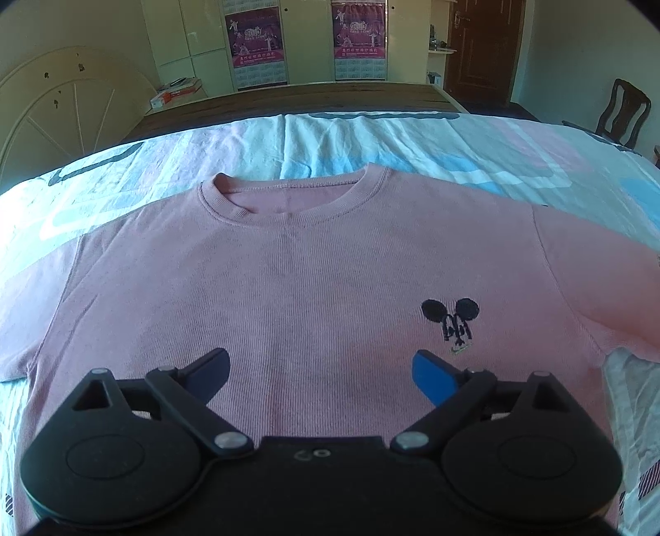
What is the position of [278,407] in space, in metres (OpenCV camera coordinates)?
(-0.028, 0.080, 0.180)

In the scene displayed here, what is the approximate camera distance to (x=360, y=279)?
23.6cm

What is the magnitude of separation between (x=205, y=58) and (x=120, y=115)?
0.860 meters

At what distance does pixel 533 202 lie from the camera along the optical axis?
11.33 inches

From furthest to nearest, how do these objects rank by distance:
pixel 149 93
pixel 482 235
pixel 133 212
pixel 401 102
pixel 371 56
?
pixel 371 56 → pixel 149 93 → pixel 401 102 → pixel 133 212 → pixel 482 235

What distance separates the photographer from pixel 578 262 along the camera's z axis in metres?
0.229

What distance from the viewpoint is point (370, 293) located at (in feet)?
0.749

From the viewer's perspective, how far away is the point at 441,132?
389 mm

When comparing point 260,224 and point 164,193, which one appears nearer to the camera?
point 260,224

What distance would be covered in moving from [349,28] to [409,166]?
2.172 m

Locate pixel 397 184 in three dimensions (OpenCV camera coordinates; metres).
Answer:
(0.077, -0.099, 0.302)

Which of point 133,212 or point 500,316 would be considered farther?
point 133,212

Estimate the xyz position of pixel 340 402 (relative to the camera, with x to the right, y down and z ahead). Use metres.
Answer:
(0.011, 0.076, 0.181)

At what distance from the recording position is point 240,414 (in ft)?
0.581

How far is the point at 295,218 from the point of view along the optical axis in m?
0.284

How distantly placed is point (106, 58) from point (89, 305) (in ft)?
6.172

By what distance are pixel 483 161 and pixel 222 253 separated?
0.333 metres

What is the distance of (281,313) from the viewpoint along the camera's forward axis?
0.729 ft

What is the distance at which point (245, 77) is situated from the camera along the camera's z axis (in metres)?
1.929

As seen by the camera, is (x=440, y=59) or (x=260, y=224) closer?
(x=260, y=224)

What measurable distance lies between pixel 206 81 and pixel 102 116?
3.352 ft

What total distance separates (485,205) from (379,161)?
5.32 inches

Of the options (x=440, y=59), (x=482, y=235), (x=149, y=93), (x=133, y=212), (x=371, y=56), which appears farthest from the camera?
(x=440, y=59)
